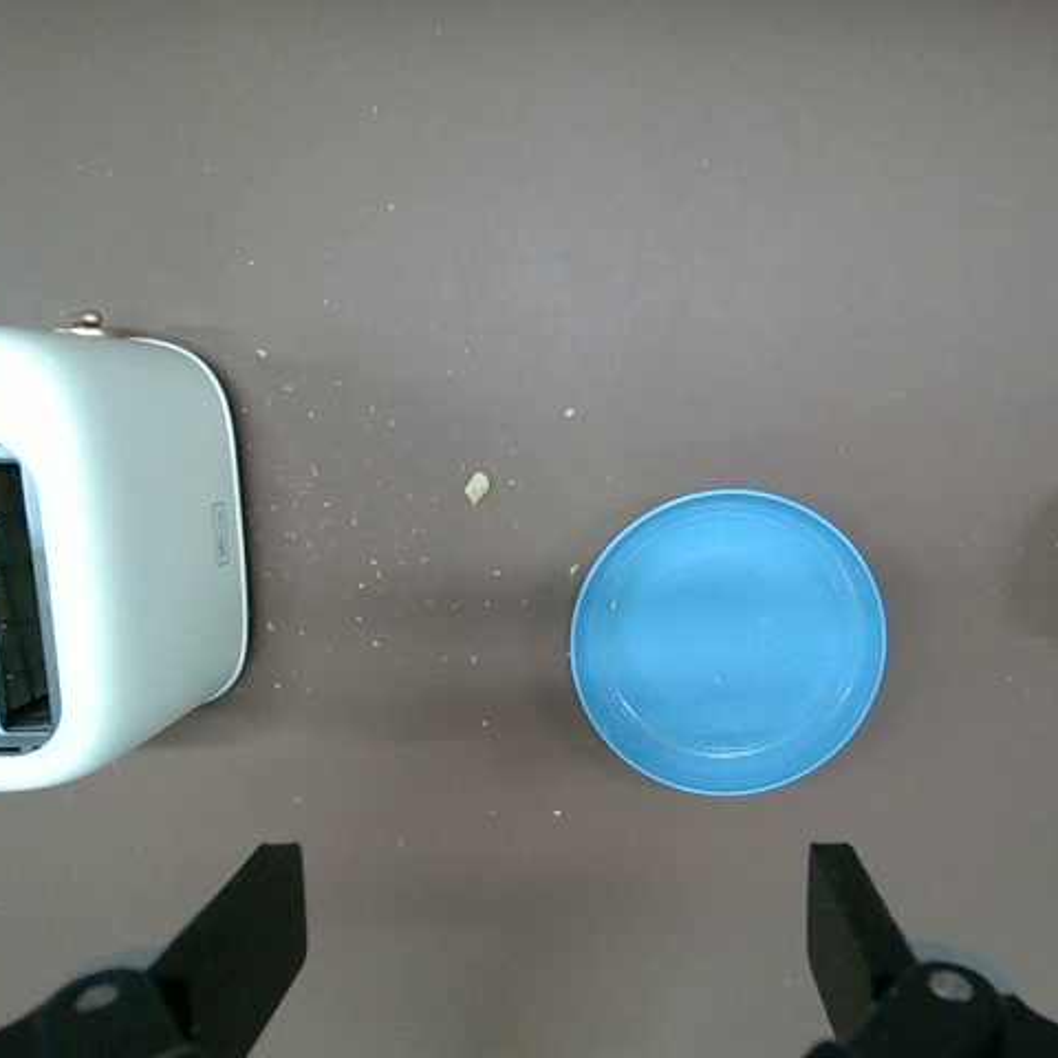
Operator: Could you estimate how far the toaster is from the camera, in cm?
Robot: 38.5cm
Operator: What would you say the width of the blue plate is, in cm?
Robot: 19.7cm
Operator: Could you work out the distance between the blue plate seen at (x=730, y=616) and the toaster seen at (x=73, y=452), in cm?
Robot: 37.2cm
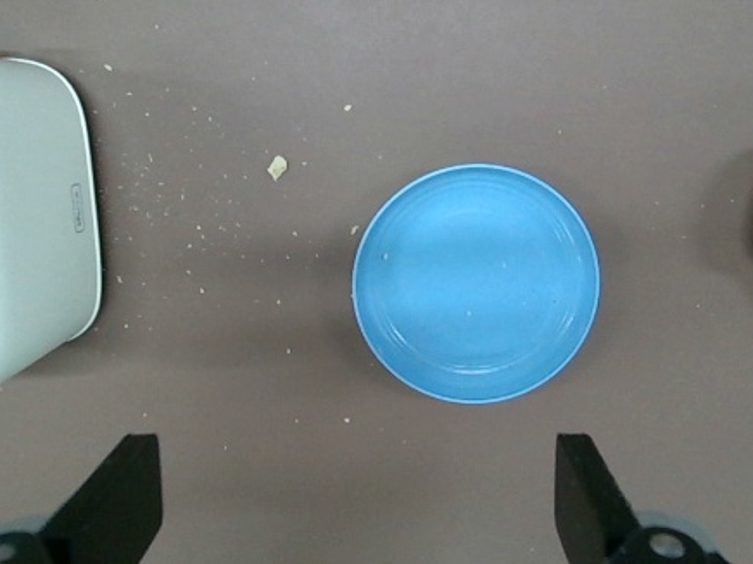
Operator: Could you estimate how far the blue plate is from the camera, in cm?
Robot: 55.6cm
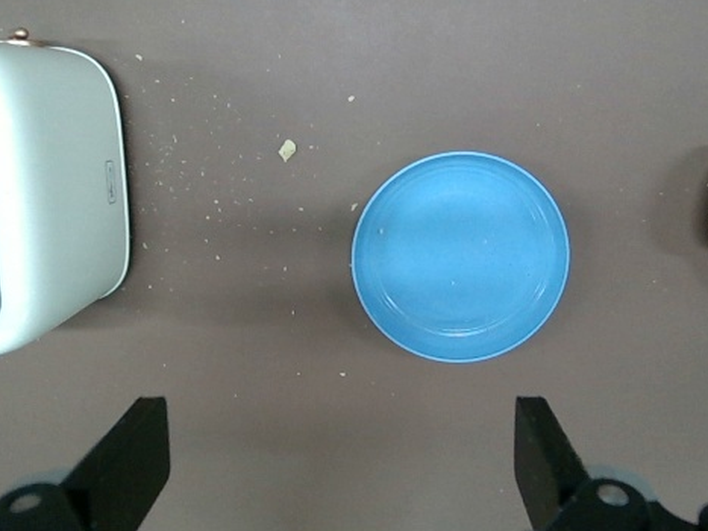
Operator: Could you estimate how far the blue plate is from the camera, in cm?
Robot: 55.3cm
